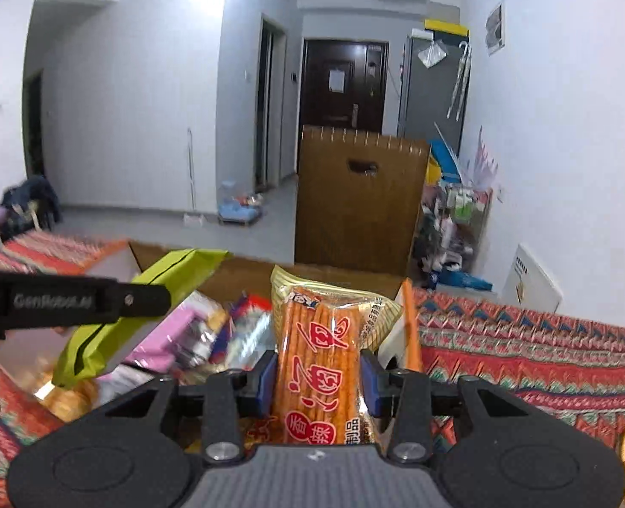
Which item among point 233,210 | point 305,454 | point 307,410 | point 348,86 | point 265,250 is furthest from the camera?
point 348,86

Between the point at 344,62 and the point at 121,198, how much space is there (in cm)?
333.2

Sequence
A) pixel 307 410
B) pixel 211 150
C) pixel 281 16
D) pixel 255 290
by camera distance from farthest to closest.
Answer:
1. pixel 281 16
2. pixel 211 150
3. pixel 255 290
4. pixel 307 410

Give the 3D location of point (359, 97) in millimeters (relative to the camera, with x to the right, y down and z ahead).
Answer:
(634, -2193, 4019)

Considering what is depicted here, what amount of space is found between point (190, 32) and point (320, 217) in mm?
2325

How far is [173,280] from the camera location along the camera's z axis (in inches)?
7.06

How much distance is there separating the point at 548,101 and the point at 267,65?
122.70 inches

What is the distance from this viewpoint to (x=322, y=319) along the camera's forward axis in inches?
5.66

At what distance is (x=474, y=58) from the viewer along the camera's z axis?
1908mm

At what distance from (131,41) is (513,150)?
321.6 cm

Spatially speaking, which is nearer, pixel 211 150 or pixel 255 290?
pixel 255 290

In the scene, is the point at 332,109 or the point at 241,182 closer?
the point at 241,182

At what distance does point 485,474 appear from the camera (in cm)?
4.0

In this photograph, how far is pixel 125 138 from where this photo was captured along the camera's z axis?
8.436 ft

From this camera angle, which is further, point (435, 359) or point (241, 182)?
point (241, 182)

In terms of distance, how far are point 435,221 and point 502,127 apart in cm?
72.4

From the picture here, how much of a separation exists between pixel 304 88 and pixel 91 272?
451.9cm

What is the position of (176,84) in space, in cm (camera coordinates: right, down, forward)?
(-115.5, -147.7, 227.3)

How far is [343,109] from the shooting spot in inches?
162.71

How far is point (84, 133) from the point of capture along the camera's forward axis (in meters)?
2.65

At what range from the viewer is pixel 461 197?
4.977 ft

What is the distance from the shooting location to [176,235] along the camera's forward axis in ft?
7.89

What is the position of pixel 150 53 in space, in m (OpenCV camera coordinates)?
(-1.460, -1.858, 2.176)
